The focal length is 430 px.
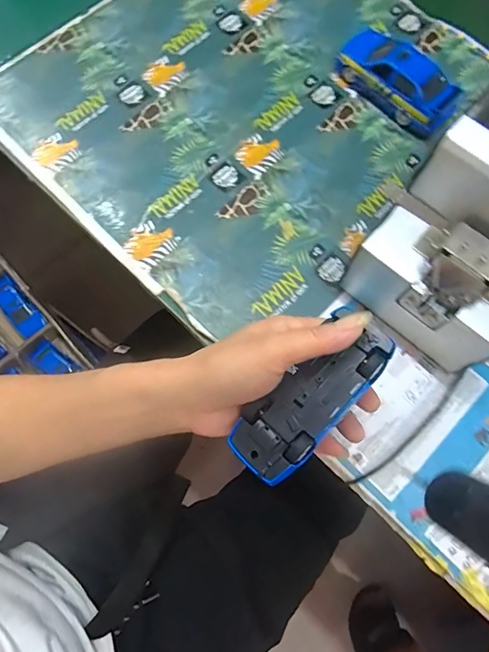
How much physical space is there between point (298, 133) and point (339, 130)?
4.3 cm

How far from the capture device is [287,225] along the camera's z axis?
413 mm

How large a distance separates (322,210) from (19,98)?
339 millimetres

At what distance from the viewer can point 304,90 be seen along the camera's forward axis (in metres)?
0.461

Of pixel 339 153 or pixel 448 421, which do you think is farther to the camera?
pixel 339 153

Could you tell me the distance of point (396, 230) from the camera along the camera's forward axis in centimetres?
32.1

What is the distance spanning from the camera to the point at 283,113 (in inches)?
17.76

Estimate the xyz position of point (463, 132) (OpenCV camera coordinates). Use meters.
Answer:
(0.136, -0.121, 0.269)

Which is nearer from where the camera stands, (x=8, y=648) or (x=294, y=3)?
(x=8, y=648)

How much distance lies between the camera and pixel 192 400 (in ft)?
0.940

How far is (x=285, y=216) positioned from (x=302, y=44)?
0.716 ft

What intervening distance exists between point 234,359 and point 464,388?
218mm

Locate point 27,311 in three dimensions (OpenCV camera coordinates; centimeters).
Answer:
(-38.8, -2.5, 77.1)

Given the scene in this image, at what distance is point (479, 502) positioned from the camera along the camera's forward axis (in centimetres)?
19.4

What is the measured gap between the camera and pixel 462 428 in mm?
363

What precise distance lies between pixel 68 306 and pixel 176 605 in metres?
0.981

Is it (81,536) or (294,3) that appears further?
(294,3)

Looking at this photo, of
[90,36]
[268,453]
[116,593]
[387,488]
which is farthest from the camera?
[90,36]

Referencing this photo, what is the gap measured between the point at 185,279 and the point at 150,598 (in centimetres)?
31.4

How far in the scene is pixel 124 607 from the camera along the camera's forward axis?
0.408m

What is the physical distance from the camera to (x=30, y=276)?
1.204 m

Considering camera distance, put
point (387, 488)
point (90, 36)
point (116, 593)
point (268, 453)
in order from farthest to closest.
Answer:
point (90, 36) → point (116, 593) → point (387, 488) → point (268, 453)

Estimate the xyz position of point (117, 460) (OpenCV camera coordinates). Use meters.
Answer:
(-0.153, 0.163, 0.521)
